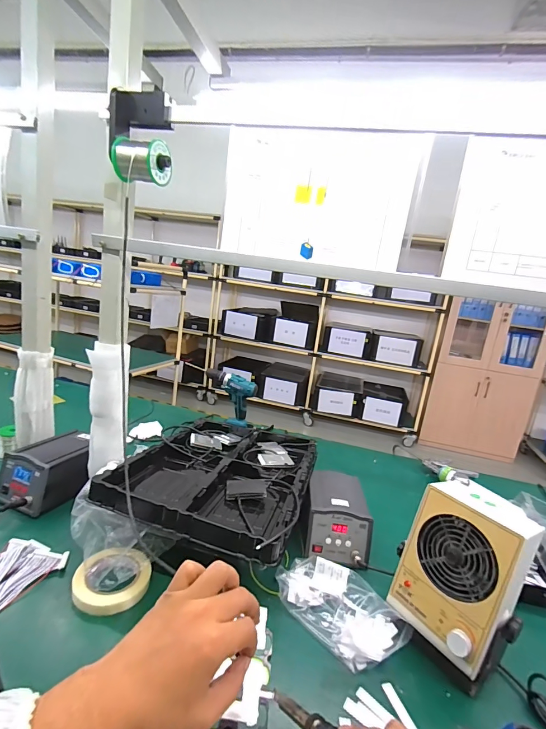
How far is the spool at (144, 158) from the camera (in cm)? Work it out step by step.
Edges: (110, 160), (172, 160)
True span: about 10.7 cm
Span in pixels = 172 - 110 = 62 px
Focal length: about 350 px
Depth = focal length * true span / span in pixels = 350 * 10.7 / 62 = 60.4 cm
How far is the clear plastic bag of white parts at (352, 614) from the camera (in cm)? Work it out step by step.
Edges: (294, 560), (391, 655)
True span: about 22.7 cm
Span in pixels = sqrt((391 - 294)^2 + (655 - 560)^2) = 136 px
Depth = focal length * true span / span in pixels = 350 * 22.7 / 136 = 58.4 cm
